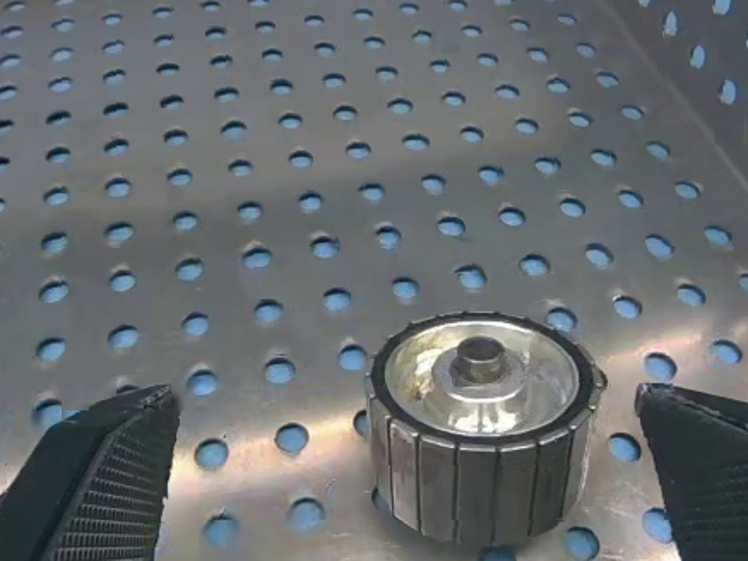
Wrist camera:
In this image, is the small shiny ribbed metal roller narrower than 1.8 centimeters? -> nope
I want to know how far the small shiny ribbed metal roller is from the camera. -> 12.9 centimeters
